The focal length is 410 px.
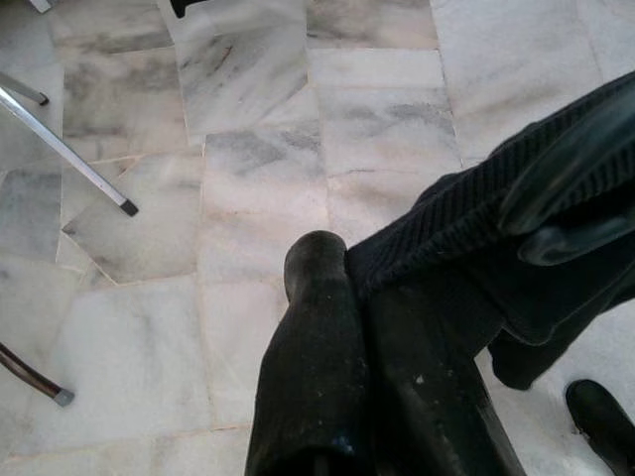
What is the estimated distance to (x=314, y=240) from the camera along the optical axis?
0.090 m

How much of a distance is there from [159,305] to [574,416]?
75.5 centimetres

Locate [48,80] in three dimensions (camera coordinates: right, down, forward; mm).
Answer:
(-733, -422, 1076)

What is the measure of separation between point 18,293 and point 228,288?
0.465m

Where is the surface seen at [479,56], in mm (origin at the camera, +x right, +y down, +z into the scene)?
(370, -422, 929)

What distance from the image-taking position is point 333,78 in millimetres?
952

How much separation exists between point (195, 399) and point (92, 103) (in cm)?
78.6

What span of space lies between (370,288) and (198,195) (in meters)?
0.859

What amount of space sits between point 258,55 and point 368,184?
0.468m

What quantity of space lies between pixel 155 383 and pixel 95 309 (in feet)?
0.675

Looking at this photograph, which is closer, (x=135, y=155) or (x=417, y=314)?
(x=417, y=314)

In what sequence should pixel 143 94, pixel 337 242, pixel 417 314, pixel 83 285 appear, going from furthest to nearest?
pixel 143 94 > pixel 83 285 > pixel 337 242 > pixel 417 314

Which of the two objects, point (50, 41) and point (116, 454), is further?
point (50, 41)

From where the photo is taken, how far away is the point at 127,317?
0.799m

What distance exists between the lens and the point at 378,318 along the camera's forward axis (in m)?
0.065

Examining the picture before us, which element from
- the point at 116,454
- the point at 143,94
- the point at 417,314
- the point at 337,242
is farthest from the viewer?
the point at 143,94

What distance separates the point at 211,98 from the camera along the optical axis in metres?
0.977

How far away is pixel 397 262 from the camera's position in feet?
0.243

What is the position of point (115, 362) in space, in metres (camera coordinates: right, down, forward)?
(-0.395, 0.241, 0.771)

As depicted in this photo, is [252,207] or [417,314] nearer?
[417,314]

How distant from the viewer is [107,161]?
946mm

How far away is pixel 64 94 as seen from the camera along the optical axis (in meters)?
1.047

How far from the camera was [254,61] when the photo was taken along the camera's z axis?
1003 millimetres
